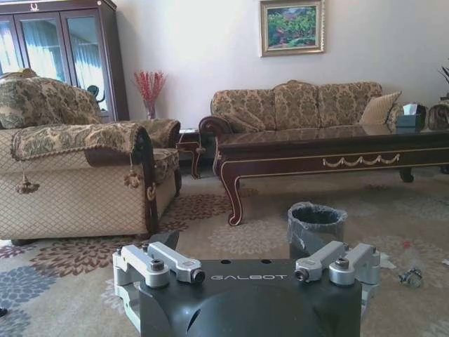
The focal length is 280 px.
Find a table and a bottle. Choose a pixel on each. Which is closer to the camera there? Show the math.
Table: at (330, 151), depth ~ 160.3 cm
Bottle: at (411, 276), depth ~ 102.7 cm
Comparison: 102.7 < 160.3
Closer to the camera: bottle
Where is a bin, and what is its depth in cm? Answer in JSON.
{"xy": [315, 225], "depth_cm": 101.4}
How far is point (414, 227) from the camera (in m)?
1.514
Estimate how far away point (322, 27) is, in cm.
337.4
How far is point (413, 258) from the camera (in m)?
1.217
